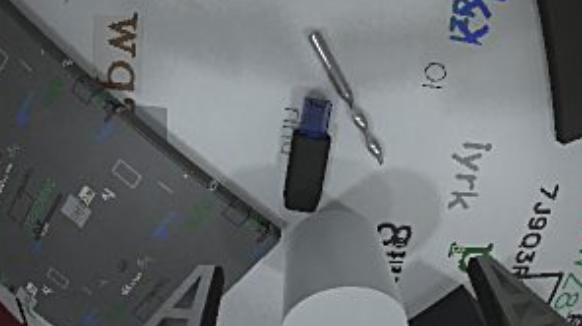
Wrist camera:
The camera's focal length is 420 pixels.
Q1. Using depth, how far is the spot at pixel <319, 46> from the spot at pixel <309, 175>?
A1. 5.5 cm

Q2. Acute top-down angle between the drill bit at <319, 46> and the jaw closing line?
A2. 62°

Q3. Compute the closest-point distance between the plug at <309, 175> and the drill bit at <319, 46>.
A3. 0.4 cm

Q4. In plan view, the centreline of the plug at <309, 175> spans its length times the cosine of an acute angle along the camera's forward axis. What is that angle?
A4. 5°

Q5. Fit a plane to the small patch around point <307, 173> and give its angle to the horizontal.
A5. 1°

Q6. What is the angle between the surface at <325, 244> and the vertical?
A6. 0°

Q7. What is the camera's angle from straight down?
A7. 22°

